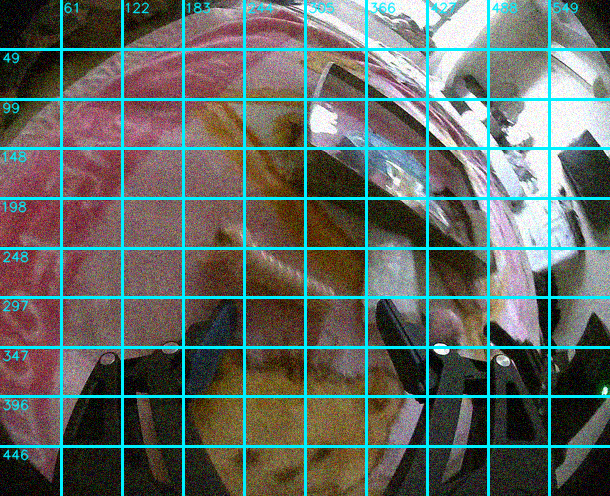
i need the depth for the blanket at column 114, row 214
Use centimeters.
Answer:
Maybe 10.1 cm.
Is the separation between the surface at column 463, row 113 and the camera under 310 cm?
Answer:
yes
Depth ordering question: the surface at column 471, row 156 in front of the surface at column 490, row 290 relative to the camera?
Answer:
no
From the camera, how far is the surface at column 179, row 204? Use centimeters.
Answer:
12.4 cm or so.
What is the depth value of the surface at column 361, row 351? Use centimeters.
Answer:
13.6 cm.
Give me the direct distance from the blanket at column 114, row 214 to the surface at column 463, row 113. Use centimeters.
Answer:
About 273.8 cm.
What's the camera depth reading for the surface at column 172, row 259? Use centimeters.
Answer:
Approximately 10.9 cm.
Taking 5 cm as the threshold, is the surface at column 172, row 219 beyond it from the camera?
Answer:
yes
